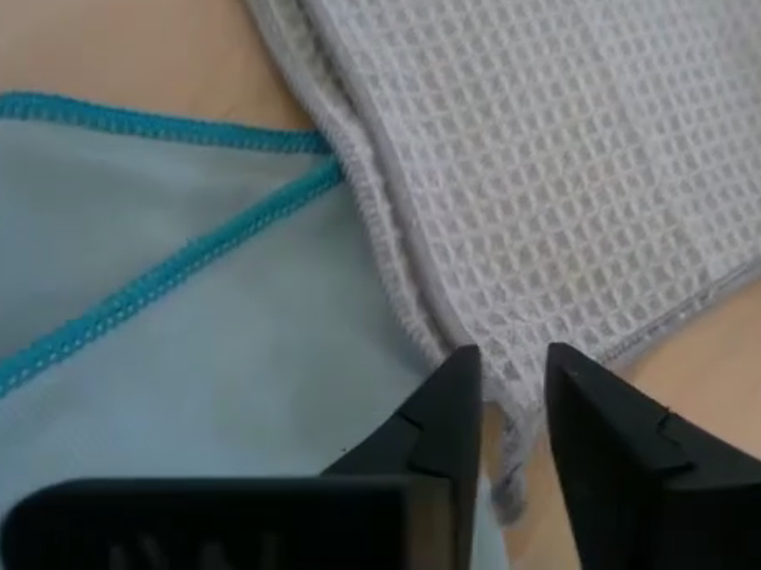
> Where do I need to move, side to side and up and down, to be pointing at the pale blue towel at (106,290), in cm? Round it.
Left 10 cm, then up 1 cm.
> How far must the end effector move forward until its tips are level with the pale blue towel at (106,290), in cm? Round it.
2 cm.
